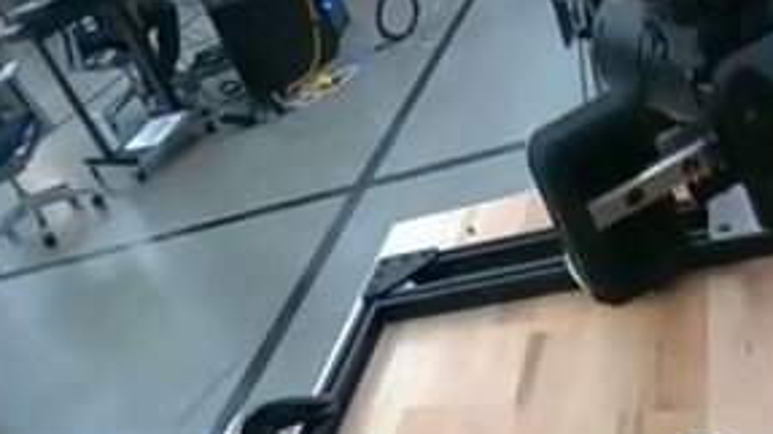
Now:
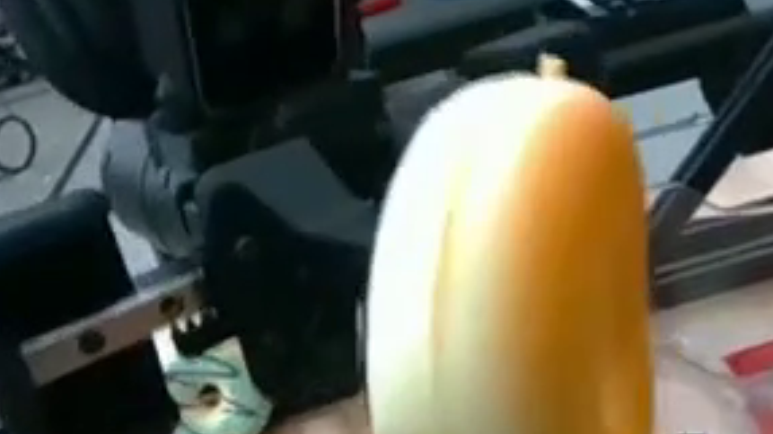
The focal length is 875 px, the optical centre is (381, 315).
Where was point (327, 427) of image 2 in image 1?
[731, 284]
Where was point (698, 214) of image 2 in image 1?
out of view
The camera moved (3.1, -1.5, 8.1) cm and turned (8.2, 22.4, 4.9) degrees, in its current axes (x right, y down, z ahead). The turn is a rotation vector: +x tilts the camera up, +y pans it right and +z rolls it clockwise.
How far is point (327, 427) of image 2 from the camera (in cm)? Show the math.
Match in image 1: (731, 284)
Lens distortion: small
Corrected for the turn = (731, 284) rotated by (-8.2, -22.4, -4.9) degrees = (374, 395)
Shift in x = 374 − 327 = 47 px
Pixels from centre = 374 − 381 = -7 px
Depth = (focal length × move right − pixels from centre × move ahead) ÷ shift = (875 × 3.1 − (-7) × 8.1) ÷ 47 = (2712.5 − (-56.7)) ÷ 47 = 2769.2 ÷ 47 = 58.9 cm
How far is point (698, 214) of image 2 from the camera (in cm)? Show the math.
Match in image 1: out of view, so can't triangulate
Estimated depth ≈ 59.5 cm
